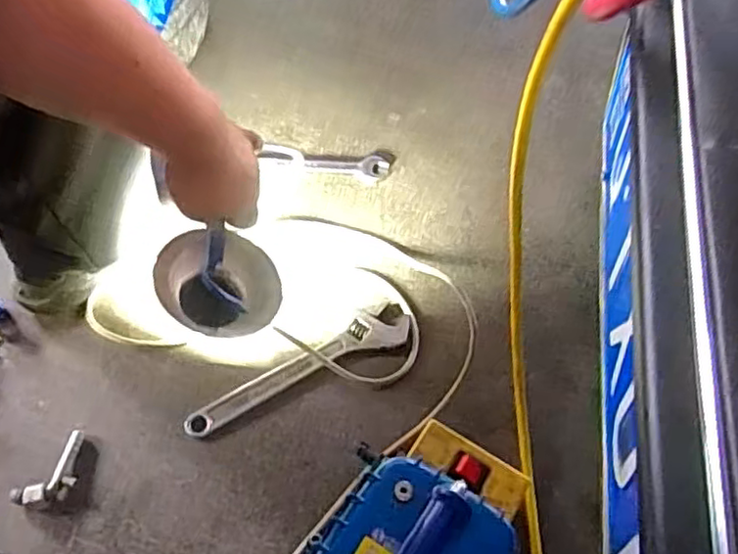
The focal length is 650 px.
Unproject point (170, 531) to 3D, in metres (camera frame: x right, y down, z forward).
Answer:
(-0.208, 0.267, 0.677)

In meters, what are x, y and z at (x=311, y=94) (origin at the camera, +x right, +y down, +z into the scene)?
(-0.094, -0.300, 1.062)

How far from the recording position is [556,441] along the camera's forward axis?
2.464 feet

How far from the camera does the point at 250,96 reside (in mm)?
1033

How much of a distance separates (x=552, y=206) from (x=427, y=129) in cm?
23.0

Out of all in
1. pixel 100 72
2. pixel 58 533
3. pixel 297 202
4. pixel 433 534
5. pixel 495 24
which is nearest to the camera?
pixel 100 72

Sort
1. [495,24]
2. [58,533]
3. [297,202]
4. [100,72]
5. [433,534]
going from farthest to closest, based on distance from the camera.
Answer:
[495,24] > [297,202] > [58,533] > [433,534] > [100,72]

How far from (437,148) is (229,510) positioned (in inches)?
23.36

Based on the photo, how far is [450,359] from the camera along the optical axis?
78.7 centimetres

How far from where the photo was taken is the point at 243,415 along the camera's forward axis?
745mm

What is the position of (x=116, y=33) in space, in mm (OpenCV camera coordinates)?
(-142, -137, 364)

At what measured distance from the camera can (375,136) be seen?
100.0cm

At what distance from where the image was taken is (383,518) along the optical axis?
1.647 feet

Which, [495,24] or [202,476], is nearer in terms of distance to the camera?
[202,476]

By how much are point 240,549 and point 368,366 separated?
0.246 meters

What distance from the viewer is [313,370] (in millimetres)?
771

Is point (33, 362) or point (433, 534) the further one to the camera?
point (33, 362)

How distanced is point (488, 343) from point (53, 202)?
513 millimetres

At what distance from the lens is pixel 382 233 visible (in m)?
0.903

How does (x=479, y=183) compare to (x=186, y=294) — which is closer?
(x=186, y=294)

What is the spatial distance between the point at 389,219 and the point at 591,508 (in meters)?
0.450

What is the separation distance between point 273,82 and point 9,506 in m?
0.722

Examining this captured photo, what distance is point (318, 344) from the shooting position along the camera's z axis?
2.559 feet
